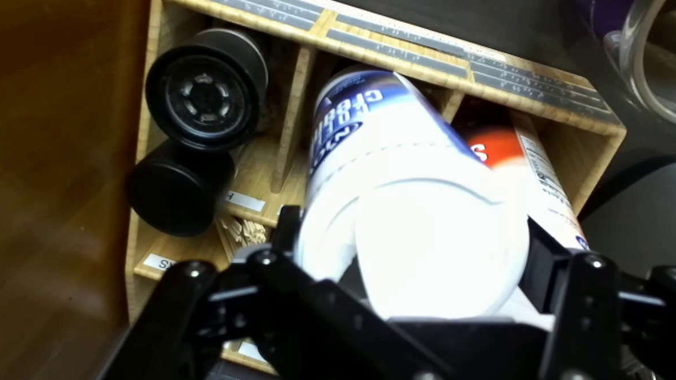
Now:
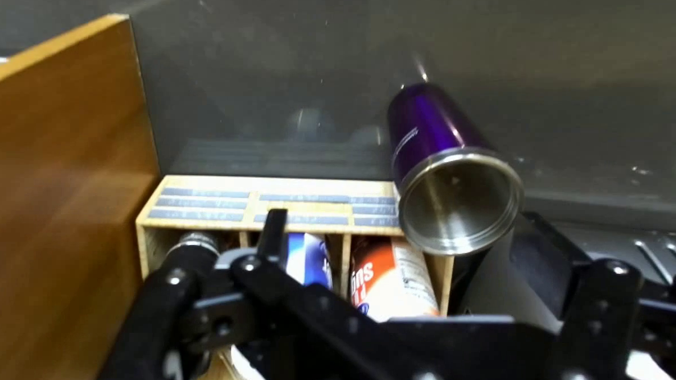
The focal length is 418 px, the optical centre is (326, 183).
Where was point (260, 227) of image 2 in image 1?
[335, 46]
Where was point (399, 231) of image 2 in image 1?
[542, 107]
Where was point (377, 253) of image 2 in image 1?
[492, 136]
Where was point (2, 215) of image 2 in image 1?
out of view
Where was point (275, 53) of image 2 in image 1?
out of view
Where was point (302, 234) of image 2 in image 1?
[393, 73]
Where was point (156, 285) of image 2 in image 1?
on the gripper
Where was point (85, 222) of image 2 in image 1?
out of view
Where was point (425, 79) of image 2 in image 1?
out of view
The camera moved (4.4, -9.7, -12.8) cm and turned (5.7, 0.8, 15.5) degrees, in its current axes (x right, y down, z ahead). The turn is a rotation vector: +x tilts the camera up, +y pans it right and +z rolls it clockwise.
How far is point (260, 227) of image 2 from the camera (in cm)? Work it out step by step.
In image 1: (335, 46)
Lens distortion: small
Corrected for the turn = (335, 46) rotated by (-5.7, -0.8, -15.5) degrees = (299, 93)
Disparity in y = 93 − 227 = -134 px
Pixels from centre = 93 − 183 = -90 px
Depth = (focal length × move down − pixels from centre × move ahead) ÷ disparity = (418 × (-9.7) − (-90) × (-12.8)) ÷ (-134) = (-4054.6 − 1152) ÷ (-134) = -5206.6 ÷ (-134) = 38.9 cm
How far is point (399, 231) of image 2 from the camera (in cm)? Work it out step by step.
In image 1: (542, 107)
Lens distortion: small
Corrected for the turn = (542, 107) rotated by (-5.7, -0.8, -15.5) degrees = (509, 97)
Disparity in y = 97 − 231 = -134 px
Pixels from centre = 97 − 183 = -86 px
Depth = (focal length × move down − pixels from centre × move ahead) ÷ disparity = (418 × (-9.7) − (-86) × (-12.8)) ÷ (-134) = (-4054.6 − 1100.8) ÷ (-134) = -5155.4 ÷ (-134) = 38.5 cm
